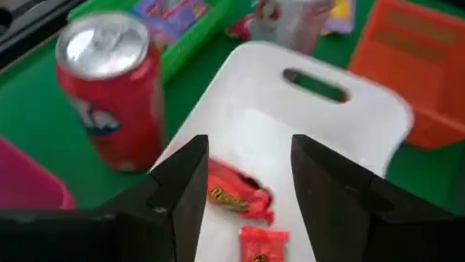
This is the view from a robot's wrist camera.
The physical width of the red can comes out to six centimetres.
